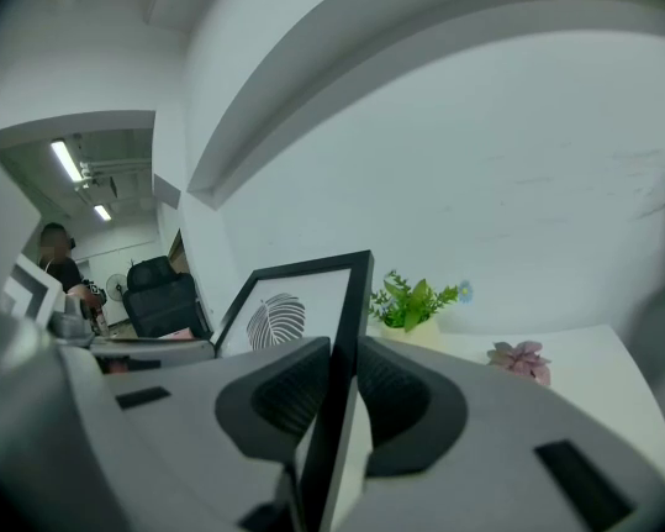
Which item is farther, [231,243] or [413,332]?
[231,243]

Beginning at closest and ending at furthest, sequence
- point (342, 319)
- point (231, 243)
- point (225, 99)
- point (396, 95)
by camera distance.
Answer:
point (342, 319) → point (396, 95) → point (225, 99) → point (231, 243)

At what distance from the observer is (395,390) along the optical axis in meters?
0.075

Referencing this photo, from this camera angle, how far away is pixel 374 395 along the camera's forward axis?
0.092m

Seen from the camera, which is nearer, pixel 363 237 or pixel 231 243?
pixel 363 237

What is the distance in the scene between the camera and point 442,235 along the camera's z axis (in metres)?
0.339

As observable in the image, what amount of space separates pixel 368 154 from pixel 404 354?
422 millimetres

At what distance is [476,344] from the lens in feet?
0.989

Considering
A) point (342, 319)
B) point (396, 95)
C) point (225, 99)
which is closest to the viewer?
point (342, 319)

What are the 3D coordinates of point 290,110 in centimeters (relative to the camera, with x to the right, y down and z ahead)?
(-14.0, -48.7, 46.6)

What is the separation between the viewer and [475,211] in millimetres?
285

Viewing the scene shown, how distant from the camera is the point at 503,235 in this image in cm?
26.4

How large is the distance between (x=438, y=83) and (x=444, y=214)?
27.1cm

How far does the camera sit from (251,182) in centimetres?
70.1

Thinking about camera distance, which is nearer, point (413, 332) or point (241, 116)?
point (413, 332)

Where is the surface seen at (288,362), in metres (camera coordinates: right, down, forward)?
(-0.020, 0.043, 0.078)

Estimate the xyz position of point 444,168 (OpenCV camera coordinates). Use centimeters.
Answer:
(21.7, -18.4, 29.3)

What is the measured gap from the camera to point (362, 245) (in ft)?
1.526

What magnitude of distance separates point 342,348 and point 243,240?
2.937 ft

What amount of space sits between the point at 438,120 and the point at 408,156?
0.095 meters

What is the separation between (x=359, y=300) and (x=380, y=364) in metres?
0.053

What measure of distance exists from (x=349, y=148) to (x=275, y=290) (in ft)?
1.297

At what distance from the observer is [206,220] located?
1001 mm
